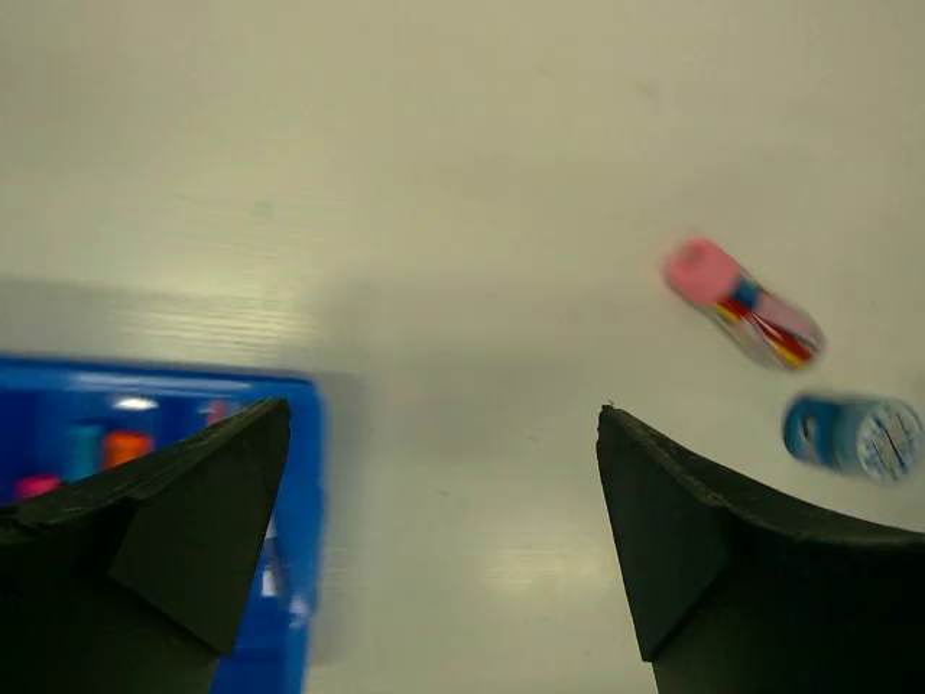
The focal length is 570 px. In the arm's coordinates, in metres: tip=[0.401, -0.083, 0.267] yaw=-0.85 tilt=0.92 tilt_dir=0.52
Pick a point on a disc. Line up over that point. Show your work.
Disc: pixel (853, 434)
Where the gripper would land: (364, 378)
Offset right in the image ~ 0.346 m
Offset up in the image ~ -0.041 m
Image right, in the arm's axes = (cos(yaw), sin(yaw)) = (cos(-0.85), sin(-0.85)) = (0.660, -0.751)
Image up, in the arm's axes = (-sin(yaw), cos(yaw)) = (0.751, 0.660)
Move = offset right * image right + offset up * image up = 0.346 * (0.660, -0.751) + (-0.041) * (0.751, 0.660) = (0.198, -0.287) m
Goal = tip + move = (0.401, -0.083) + (0.198, -0.287) = (0.599, -0.370) m
Distance to move = sqrt(0.198**2 + (-0.287)**2) = 0.349 m
Lined up before moving (within 0.02 m)? 0.349 >= 0.02, so no
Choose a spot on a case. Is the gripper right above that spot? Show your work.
Case: pixel (745, 301)
Where the gripper would land: (364, 378)
Offset right in the image ~ 0.273 m
Offset up in the image ~ 0.056 m
Image right, in the arm's axes = (cos(yaw), sin(yaw)) = (cos(-0.85), sin(-0.85)) = (0.660, -0.751)
Image up, in the arm's axes = (-sin(yaw), cos(yaw)) = (0.751, 0.660)
Move = offset right * image right + offset up * image up = 0.273 * (0.660, -0.751) + 0.056 * (0.751, 0.660) = (0.222, -0.168) m
Goal = tip + move = (0.401, -0.083) + (0.222, -0.168) = (0.623, -0.251) m
Distance to move = sqrt(0.222**2 + (-0.168)**2) = 0.278 m
Lined up (within 0.02 m)? 0.278 >= 0.02, so no
